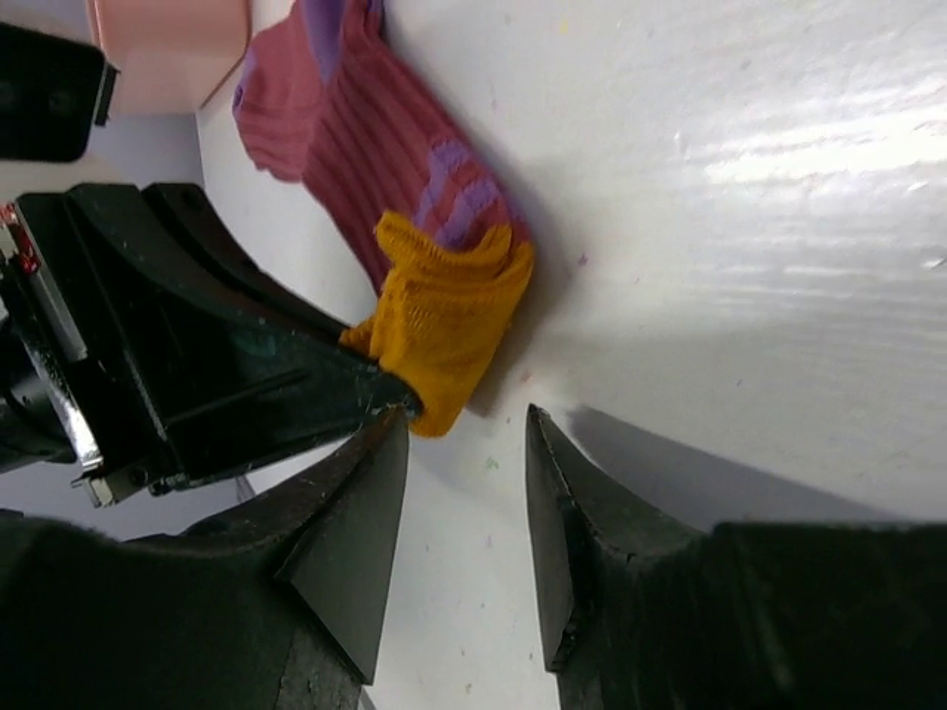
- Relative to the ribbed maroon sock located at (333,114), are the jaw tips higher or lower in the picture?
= lower
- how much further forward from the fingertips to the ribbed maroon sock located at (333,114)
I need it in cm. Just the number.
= 12.6
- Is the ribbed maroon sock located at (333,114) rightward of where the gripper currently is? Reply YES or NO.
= NO
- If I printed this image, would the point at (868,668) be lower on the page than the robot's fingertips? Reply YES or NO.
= YES
